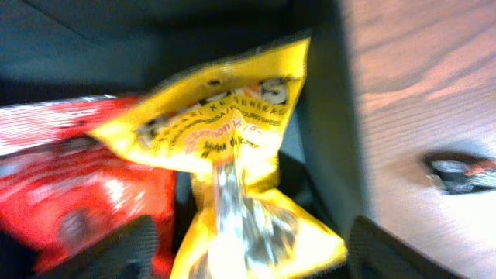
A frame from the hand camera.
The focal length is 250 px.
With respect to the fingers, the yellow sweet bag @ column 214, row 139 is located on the left.
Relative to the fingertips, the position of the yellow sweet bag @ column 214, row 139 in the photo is higher.
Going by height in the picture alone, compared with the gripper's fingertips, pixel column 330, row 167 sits higher.
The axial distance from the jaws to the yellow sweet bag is 6 cm.
